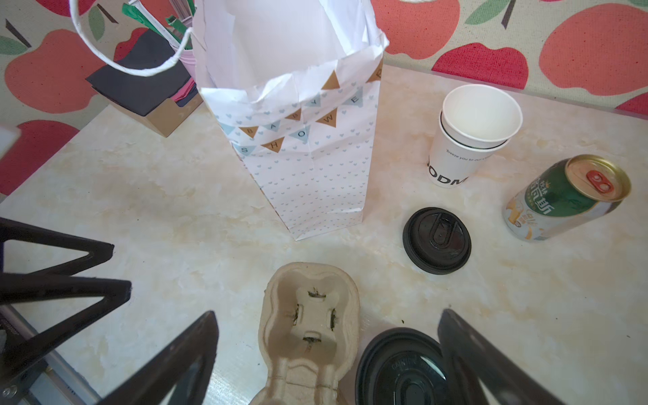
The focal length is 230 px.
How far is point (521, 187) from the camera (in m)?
0.360
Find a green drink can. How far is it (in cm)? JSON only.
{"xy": [564, 196], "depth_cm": 24.5}
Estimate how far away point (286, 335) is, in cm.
26.4
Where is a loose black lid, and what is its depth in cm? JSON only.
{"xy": [436, 240], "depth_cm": 31.3}
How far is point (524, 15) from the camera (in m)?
0.388
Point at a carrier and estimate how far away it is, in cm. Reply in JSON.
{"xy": [307, 323], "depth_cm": 27.7}
